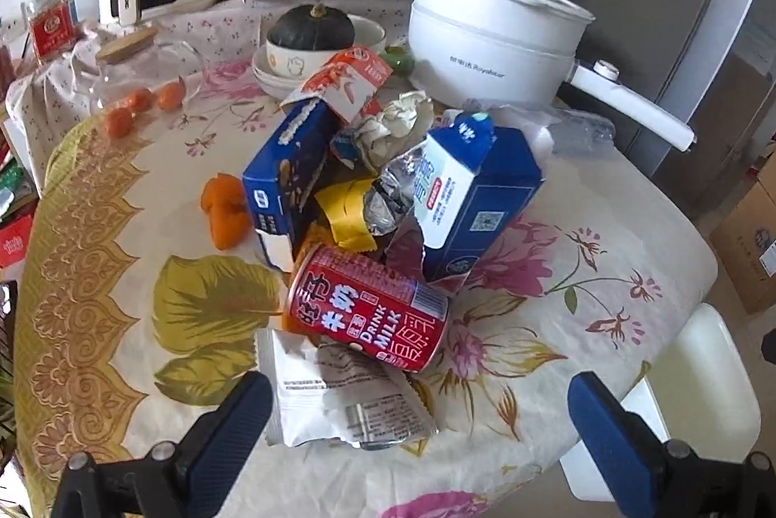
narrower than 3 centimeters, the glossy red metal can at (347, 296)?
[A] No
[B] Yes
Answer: [A]
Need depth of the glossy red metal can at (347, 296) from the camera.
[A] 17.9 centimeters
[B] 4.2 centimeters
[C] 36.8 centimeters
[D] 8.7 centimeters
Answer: [A]
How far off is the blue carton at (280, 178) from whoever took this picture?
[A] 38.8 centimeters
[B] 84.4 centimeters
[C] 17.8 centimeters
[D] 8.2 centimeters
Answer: [C]
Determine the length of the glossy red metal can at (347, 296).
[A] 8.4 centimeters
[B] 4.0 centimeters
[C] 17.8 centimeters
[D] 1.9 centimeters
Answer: [A]
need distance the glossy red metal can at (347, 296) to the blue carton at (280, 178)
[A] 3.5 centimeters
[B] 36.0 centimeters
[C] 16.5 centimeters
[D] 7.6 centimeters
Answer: [D]
